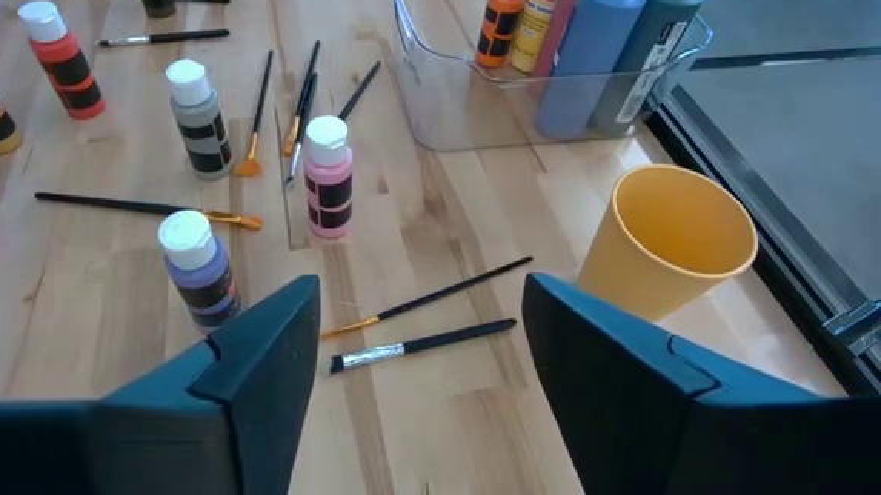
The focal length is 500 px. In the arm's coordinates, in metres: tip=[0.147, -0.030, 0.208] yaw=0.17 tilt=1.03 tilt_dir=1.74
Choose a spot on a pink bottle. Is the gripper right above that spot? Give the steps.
Pink bottle: pixel (328, 174)
Spot straight below the gripper: (397, 490)
Offset right in the image: about -0.047 m
Offset up in the image: about 0.174 m
Image right, in the arm's axes = (cos(yaw), sin(yaw)) = (cos(0.17), sin(0.17)) = (0.986, 0.169)
Image up, in the arm's axes = (-sin(yaw), cos(yaw)) = (-0.169, 0.986)
Move = offset right * image right + offset up * image up = -0.047 * (0.986, 0.169) + 0.174 * (-0.169, 0.986) = (-0.076, 0.164) m
Target = tip + move = (0.147, -0.030) + (-0.076, 0.164) = (0.071, 0.134) m
Length of the move = sqrt((-0.076)^2 + 0.164^2) = 0.181 m
Lined up (within 0.02 m)? 0.181 >= 0.02, so no
